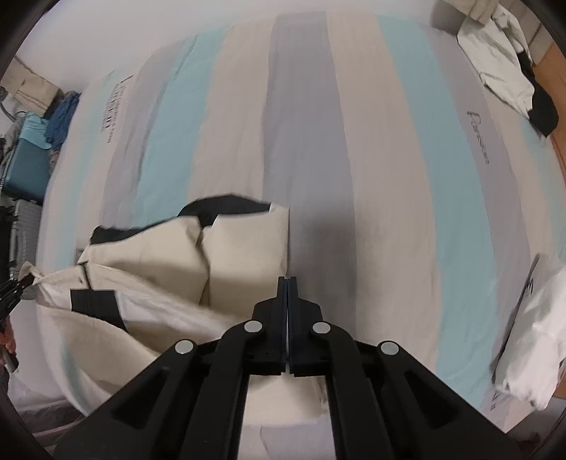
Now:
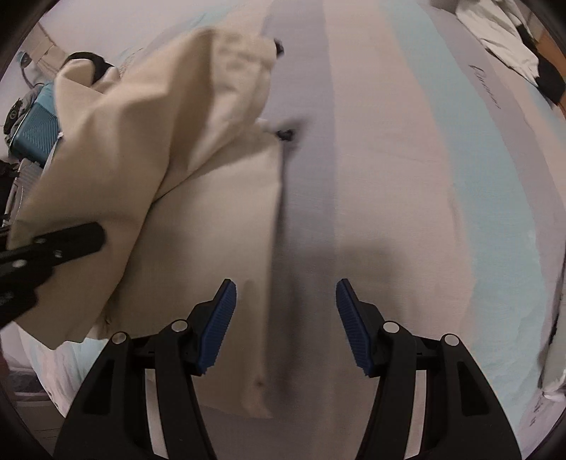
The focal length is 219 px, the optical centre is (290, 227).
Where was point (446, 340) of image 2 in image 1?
on the gripper
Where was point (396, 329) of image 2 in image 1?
on the gripper
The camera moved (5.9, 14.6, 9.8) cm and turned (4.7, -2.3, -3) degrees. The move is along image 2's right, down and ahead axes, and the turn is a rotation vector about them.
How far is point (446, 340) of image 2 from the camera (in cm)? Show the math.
Same point in image 1: it moves with the camera, so can't triangulate
Estimated depth ≈ 6.1 cm
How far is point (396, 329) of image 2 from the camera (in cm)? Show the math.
Same point in image 1: it moves with the camera, so can't triangulate
Estimated depth ≈ 7.1 cm
